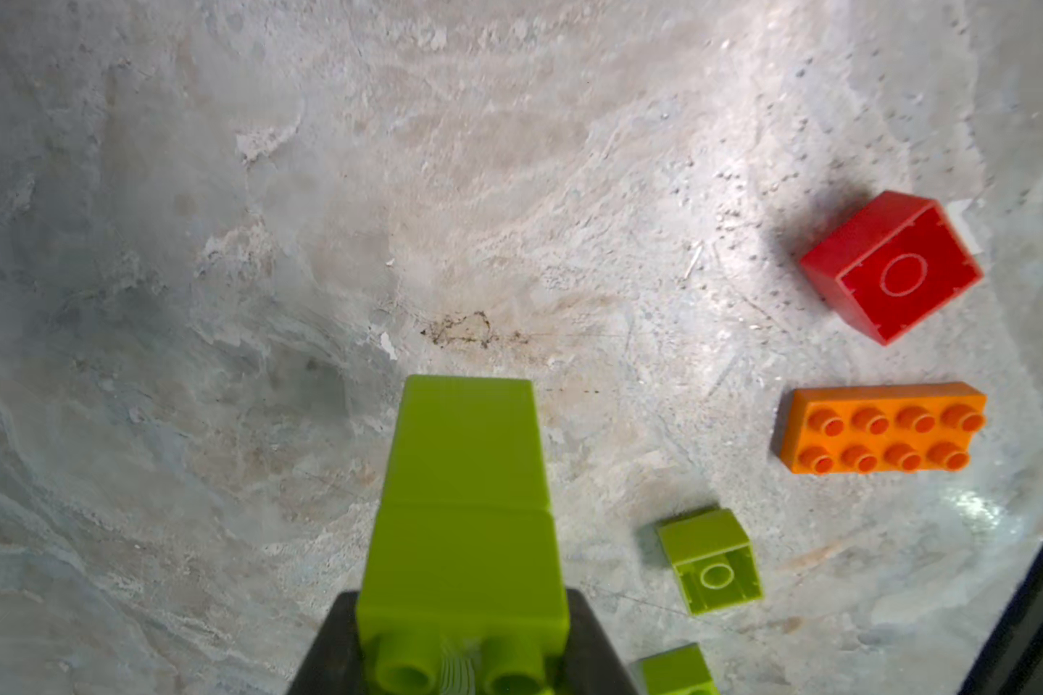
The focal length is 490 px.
(1) Is the width of the lime green body brick at (702,540) over 5cm?
A. Yes
B. No
Solution: B
(2) quick one: does the lime green body brick at (702,540) move right or left to get to the red lego brick at (891,265)?
A. right
B. left
Solution: A
(3) On screen, relative to the lime green body brick at (702,540), is the red lego brick at (891,265) up or down?
A. down
B. up
Solution: B
